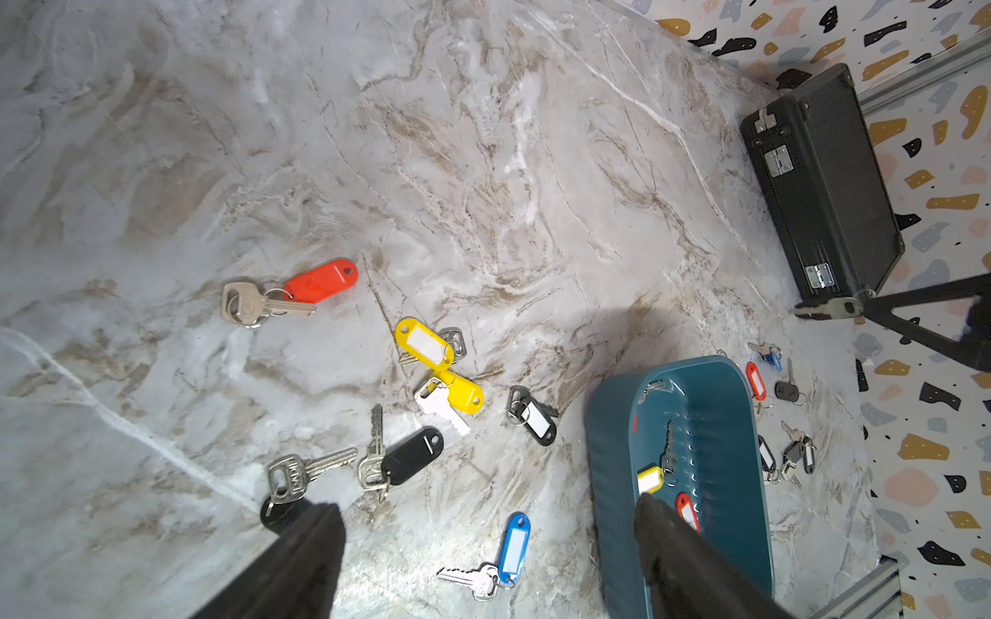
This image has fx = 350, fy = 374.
On the horizontal interval spanning the centers of the red tag at pixel <332, 278> and the blue tag at pixel <517, 532>, which end, right or left, is the blue tag at pixel <517, 532> at?
right
Seen from the wrist camera, if a straight sideways move brings the gripper against the red tag at pixel <332, 278>, which side of the red tag at pixel <332, 278>, left or right, stays untouched?
left
Cutting away the image from the bottom up, is the silver key at pixel <294, 471> gone before the red tag at pixel <332, 278>?
yes
If the picture were mirrored top-to-bottom, would the red tag at pixel <332, 278> then sit nearer the bottom edge than the blue tag at pixel <517, 532>?
yes
